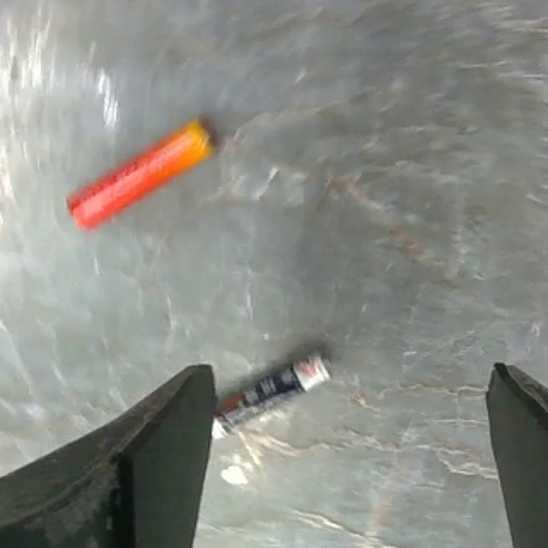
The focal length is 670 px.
How far is it, along the gripper's heading, from the fingertips to the red-orange battery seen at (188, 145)?
A) 4.2 cm
B) 6.7 cm
-> B) 6.7 cm
Work out how far left or right the red-orange battery is from the claw.
A) 4.3 cm to the left
B) 4.3 cm to the right
-> A) 4.3 cm to the left
